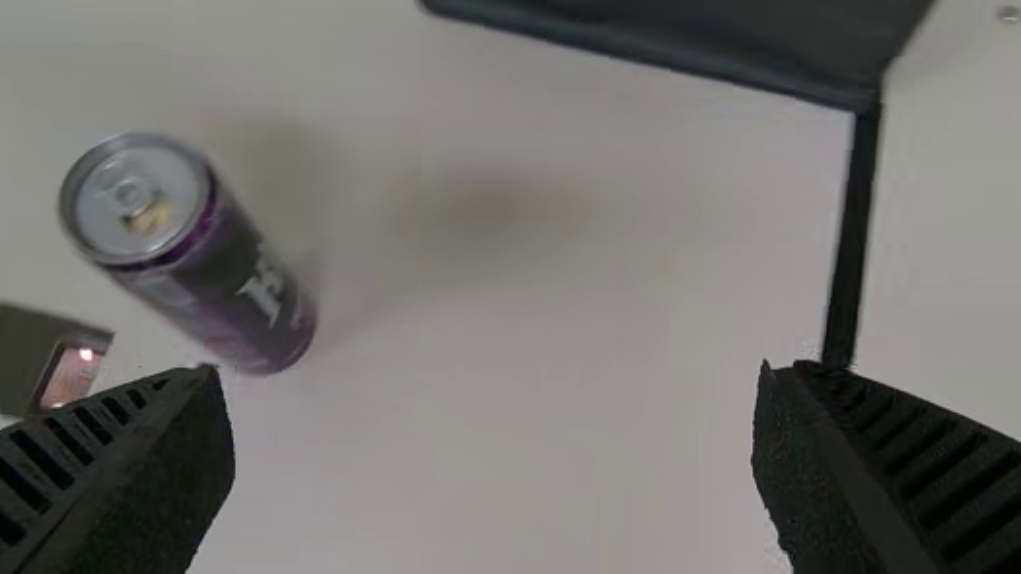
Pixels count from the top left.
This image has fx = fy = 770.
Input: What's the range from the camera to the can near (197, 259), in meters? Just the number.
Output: 0.29
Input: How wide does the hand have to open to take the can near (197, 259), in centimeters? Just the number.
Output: 5
